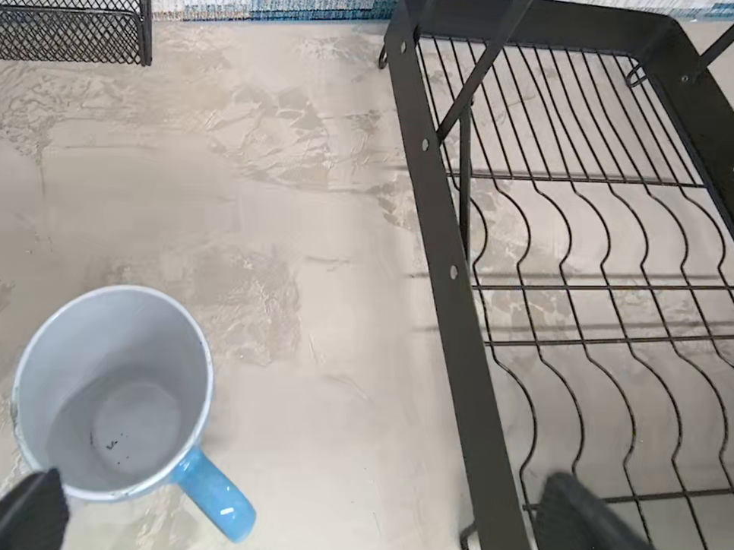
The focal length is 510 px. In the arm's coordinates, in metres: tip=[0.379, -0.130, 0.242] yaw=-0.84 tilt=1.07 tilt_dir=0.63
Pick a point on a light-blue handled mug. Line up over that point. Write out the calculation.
Light-blue handled mug: at (131, 444)
Going straight down, the gripper lands at: (243, 543)
Gap right in the picture ≈ -0.061 m
Gap up in the picture ≈ 0.048 m
Picture right, in the arm's axes = (cos(yaw), sin(yaw)) = (cos(-0.84), sin(-0.84)) = (0.667, -0.745)
Picture up, in the arm's axes = (-sin(yaw), cos(yaw)) = (0.745, 0.667)
Move = gap right × picture right + gap up × picture up = -0.061 × (0.667, -0.745) + 0.048 × (0.745, 0.667) = (-0.005, 0.077) m
Target = tip + move = (0.379, -0.130) + (-0.005, 0.077) = (0.374, -0.053) m
Distance to move = √((-0.005)² + 0.077²) = 0.077 m
Lined up before the move (within 0.02 m)? 0.077 ≥ 0.02, so no
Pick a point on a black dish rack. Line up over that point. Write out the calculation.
Black dish rack: at (663, 359)
Going straight down, the gripper lands at: (243, 543)
Gap right in the picture ≈ 0.302 m
Gap up in the picture ≈ 0.109 m
Picture right, in the arm's axes = (cos(yaw), sin(yaw)) = (cos(-0.84), sin(-0.84)) = (0.667, -0.745)
Picture up, in the arm's axes = (-sin(yaw), cos(yaw)) = (0.745, 0.667)
Move = gap right × picture right + gap up × picture up = 0.302 × (0.667, -0.745) + 0.109 × (0.745, 0.667) = (0.283, -0.152) m
Target = tip + move = (0.379, -0.130) + (0.283, -0.152) = (0.662, -0.282) m
Distance to move = √(0.283² + (-0.152)²) = 0.321 m
Lined up before the move (within 0.02 m)? 0.321 ≥ 0.02, so no
